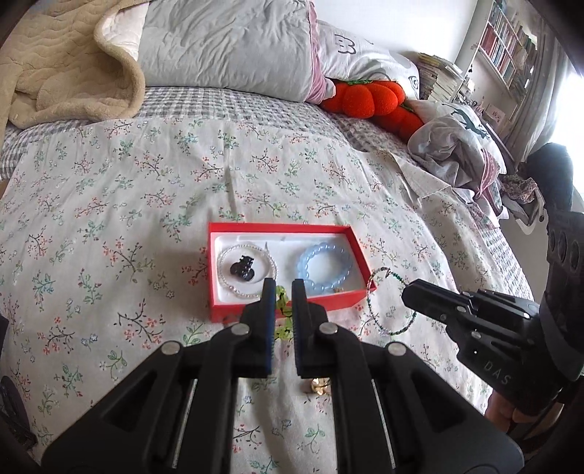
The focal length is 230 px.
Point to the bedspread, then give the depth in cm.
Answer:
(110, 219), 24.7 cm

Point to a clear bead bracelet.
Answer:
(220, 263)

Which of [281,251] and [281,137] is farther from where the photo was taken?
[281,137]

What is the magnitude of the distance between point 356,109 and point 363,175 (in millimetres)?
369

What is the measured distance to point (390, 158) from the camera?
1.803 ft

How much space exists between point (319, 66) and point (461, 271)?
2.367ft

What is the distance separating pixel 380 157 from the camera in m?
0.549

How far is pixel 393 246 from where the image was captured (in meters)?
0.369

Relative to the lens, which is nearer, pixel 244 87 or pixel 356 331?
pixel 356 331

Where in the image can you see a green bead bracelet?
(283,310)

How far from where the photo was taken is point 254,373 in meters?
0.066

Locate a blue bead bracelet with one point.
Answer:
[323,264]

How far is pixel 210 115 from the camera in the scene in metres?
0.418

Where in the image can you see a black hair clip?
(243,268)

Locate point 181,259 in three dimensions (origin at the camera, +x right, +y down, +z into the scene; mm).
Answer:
(-121, 35, 249)

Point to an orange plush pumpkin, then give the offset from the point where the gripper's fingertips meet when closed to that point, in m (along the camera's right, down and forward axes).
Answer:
(365,95), offset (0.297, -0.514, 0.526)

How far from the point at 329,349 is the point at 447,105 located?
109.3 cm

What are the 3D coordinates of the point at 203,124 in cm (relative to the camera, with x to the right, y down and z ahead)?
(-15.4, -20.6, 38.8)

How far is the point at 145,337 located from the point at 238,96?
0.654 meters

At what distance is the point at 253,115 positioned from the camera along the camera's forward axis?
0.478 meters

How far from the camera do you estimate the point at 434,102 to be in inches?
26.72

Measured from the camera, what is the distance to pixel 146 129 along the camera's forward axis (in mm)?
344

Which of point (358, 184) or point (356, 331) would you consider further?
point (358, 184)
